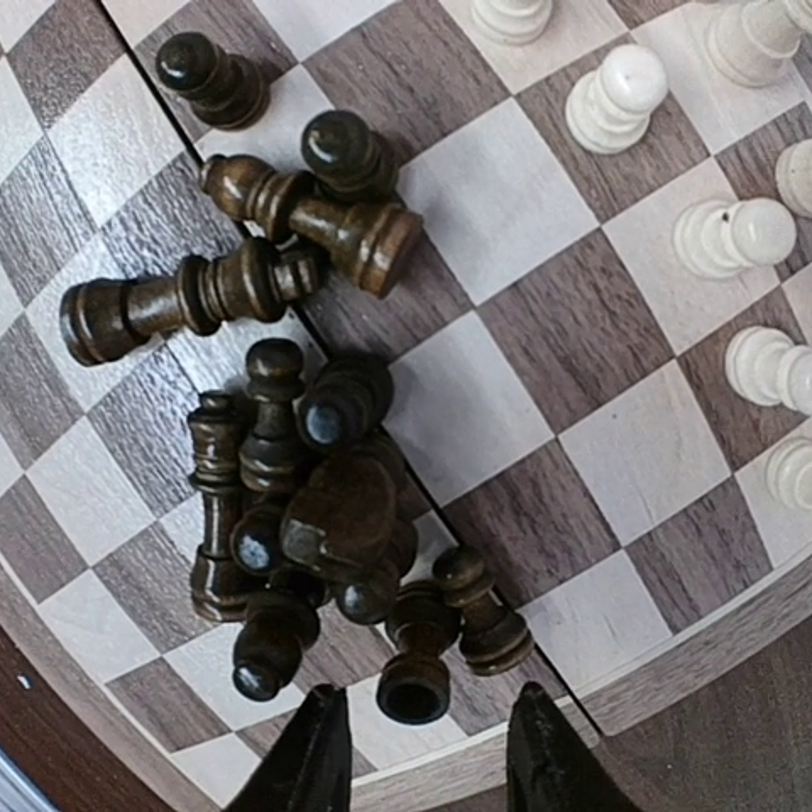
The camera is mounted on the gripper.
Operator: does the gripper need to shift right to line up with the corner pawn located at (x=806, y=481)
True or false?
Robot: True.
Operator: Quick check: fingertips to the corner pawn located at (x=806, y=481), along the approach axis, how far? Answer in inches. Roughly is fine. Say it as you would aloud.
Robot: One inch.
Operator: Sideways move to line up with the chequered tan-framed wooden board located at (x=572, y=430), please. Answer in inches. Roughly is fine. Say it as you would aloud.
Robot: One inch to the right.
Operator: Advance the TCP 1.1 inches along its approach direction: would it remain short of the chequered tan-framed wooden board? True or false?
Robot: True.
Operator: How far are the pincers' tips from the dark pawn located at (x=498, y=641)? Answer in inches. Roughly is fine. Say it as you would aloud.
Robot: One inch.
